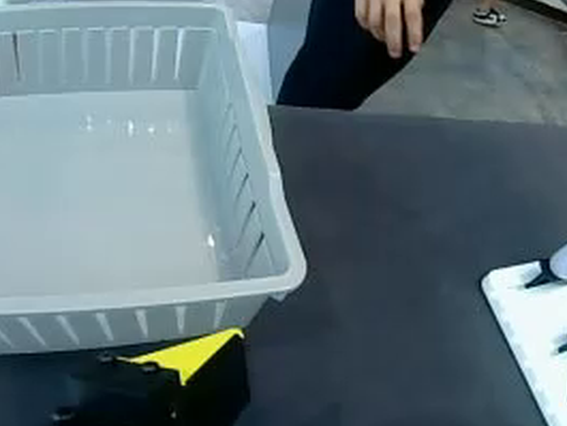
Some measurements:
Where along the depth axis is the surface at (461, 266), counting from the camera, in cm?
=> 31.1 cm.
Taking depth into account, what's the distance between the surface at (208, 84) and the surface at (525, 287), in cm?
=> 28.8 cm.
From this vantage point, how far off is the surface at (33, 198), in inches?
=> 10.5 in.
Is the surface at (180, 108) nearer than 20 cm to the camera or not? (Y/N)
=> N.
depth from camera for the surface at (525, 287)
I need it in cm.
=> 30.5 cm.
